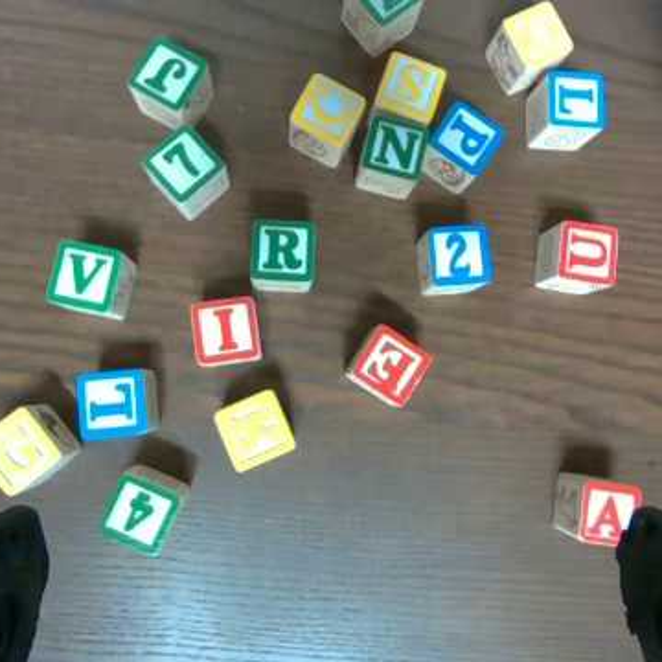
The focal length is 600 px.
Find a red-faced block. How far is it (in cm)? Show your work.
Position in the image: (390, 365)
Edge pixels: (360, 347), (417, 385)
Apparent size = sqrt((417 - 360)^2 + (385 - 347)^2) = 69 px
Real size: about 3.3 cm
Depth = focal length * real size / apparent size = 600 * 3.3 / 69 = 28.7 cm
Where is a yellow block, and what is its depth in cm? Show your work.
Position in the image: (252, 422)
Edge pixels: (225, 443), (286, 417)
Apparent size = sqrt((286 - 225)^2 + (443 - 417)^2) = 66 px
Real size: about 3.1 cm
Depth = focal length * real size / apparent size = 600 * 3.1 / 66 = 28.2 cm
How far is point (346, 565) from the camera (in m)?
0.306
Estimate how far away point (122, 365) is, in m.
0.306
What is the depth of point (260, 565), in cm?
30.3
